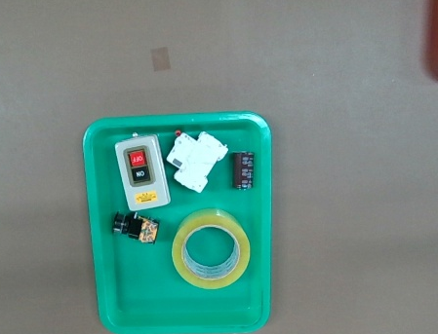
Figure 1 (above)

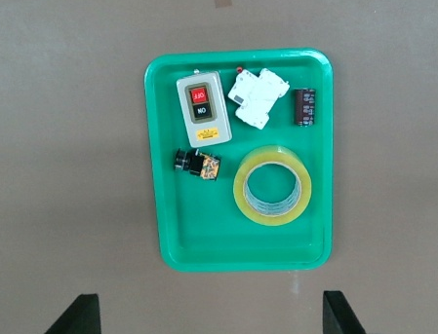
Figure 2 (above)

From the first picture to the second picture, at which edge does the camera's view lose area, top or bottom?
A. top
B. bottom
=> A. top
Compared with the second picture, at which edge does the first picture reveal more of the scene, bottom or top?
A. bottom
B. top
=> B. top
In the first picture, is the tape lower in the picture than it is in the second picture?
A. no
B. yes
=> B. yes
